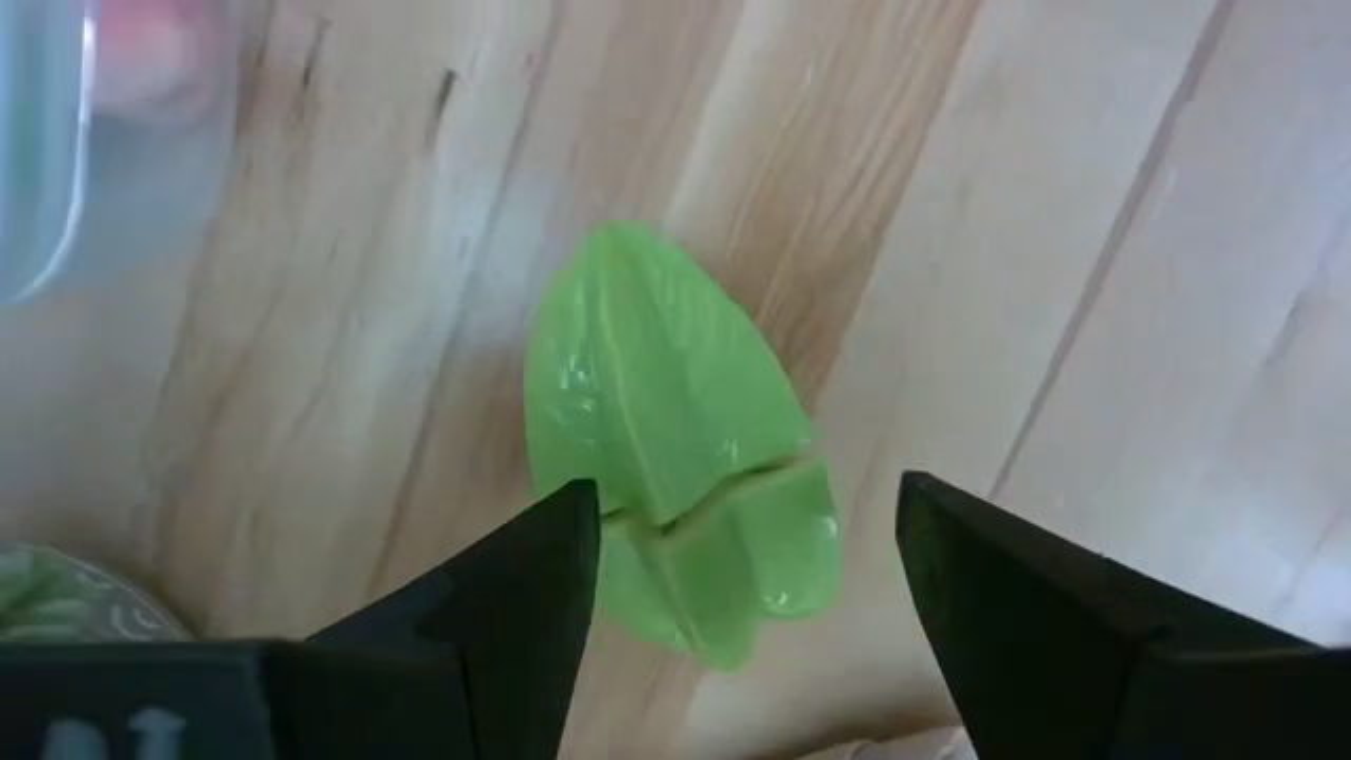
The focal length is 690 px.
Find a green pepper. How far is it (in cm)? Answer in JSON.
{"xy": [674, 448], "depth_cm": 11.2}
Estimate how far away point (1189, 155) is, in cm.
13.8
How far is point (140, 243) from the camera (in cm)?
13.8
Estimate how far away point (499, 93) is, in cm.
13.5
